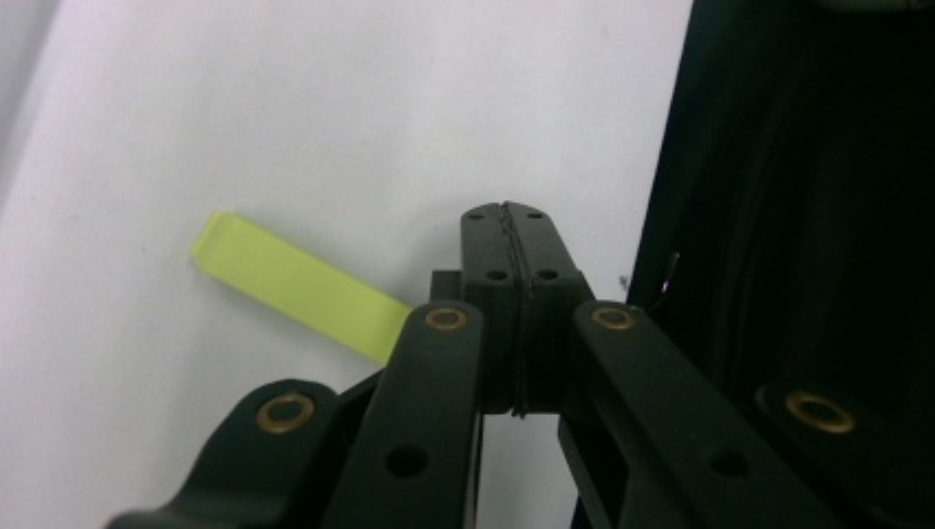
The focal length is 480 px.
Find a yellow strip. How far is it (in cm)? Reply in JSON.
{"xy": [241, 254], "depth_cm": 9.7}
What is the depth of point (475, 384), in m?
0.061
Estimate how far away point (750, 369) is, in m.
0.171
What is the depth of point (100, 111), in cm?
10.0
